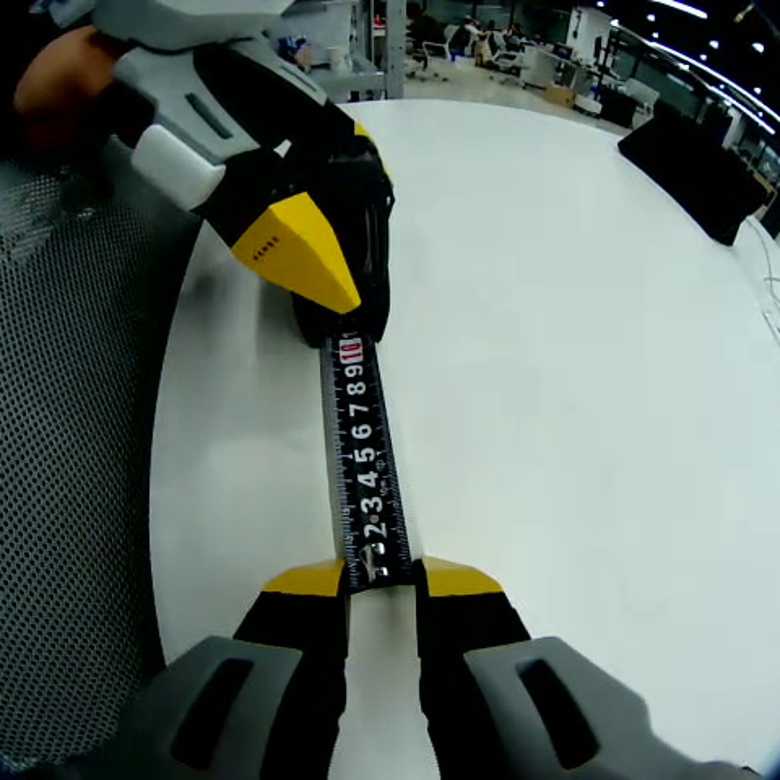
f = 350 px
From this photo, how wide is the tape measure seen at (x=361, y=459)? Give it in inches. Answer in a sentence.
=> I'd estimate 1.0 in.
